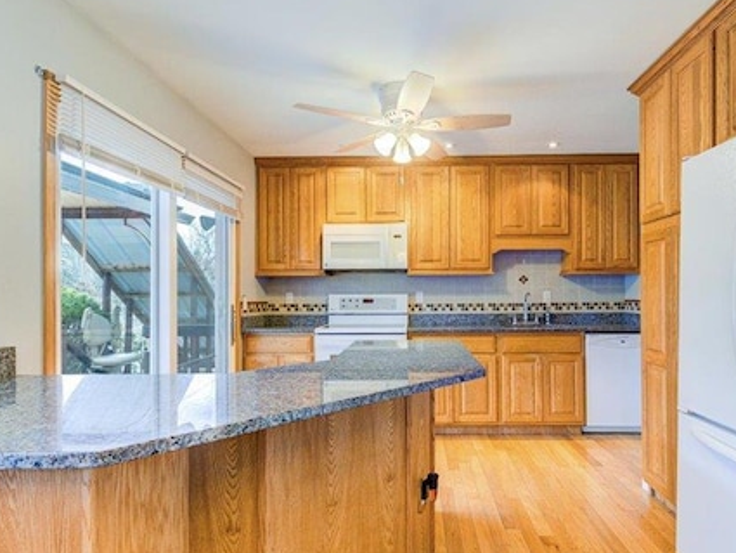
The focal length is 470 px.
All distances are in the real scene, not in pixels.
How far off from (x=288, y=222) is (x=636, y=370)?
3.22 meters

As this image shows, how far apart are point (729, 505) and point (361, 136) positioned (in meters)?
3.16

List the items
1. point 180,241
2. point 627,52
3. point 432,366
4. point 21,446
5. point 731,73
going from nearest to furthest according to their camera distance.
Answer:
point 21,446 < point 432,366 < point 731,73 < point 627,52 < point 180,241

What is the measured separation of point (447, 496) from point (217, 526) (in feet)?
5.54

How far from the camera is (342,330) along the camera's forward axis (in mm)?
4033

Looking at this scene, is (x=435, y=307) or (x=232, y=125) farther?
(x=435, y=307)

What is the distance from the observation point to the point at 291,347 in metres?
4.06

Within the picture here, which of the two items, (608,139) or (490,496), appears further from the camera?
(608,139)

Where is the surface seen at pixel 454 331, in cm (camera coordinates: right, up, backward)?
(74, -47, -390)

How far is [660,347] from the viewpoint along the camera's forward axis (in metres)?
2.33

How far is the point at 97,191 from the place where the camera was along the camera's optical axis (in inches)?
92.4

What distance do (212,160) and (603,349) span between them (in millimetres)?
3322

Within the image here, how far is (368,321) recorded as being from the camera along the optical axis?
433 centimetres

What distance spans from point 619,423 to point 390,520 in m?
2.82

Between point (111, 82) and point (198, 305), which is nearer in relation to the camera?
point (111, 82)

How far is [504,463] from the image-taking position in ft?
10.3

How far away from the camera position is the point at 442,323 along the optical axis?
4.32 metres

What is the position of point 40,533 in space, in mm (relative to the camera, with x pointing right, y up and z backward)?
(-615, -490, -962)

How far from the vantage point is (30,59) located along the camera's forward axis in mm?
1871

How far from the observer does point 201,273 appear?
362 centimetres

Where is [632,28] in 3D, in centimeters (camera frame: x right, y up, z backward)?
(121, 113, -207)

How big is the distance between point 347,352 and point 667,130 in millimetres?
2002

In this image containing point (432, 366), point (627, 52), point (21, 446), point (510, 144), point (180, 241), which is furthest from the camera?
point (510, 144)
